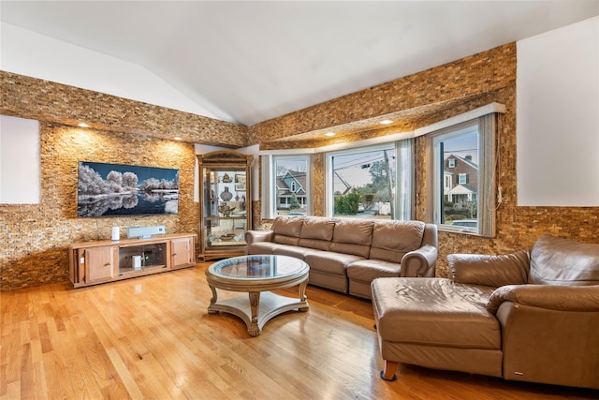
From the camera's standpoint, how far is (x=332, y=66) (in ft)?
10.9

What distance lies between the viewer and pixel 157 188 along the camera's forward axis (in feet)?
15.2

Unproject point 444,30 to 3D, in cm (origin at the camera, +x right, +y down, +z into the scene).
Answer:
(139, -163, 252)

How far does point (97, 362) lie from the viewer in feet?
6.17

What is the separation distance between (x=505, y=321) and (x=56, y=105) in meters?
5.16

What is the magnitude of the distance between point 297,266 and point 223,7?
2.90m

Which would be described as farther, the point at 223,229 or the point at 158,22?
the point at 223,229

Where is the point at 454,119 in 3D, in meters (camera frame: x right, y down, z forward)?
(1.79, -0.93, 3.03)

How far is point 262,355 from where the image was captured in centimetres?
196

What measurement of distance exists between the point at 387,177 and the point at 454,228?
1208mm

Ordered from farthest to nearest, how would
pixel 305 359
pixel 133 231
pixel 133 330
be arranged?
pixel 133 231, pixel 133 330, pixel 305 359

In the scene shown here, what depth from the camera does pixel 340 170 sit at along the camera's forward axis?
15.7 ft

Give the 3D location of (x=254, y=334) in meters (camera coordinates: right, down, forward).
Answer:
(-0.39, 1.15, 2.23)

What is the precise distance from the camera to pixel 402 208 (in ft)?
12.4

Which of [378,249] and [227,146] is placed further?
[227,146]

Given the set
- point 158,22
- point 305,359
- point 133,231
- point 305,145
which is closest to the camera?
point 305,359

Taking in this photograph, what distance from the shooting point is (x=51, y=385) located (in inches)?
65.1

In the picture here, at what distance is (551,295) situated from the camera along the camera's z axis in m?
1.46

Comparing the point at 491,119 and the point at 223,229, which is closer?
the point at 491,119

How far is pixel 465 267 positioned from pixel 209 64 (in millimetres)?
4130

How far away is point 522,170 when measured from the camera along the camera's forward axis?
2498mm

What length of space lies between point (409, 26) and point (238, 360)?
331cm

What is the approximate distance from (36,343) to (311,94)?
405 centimetres
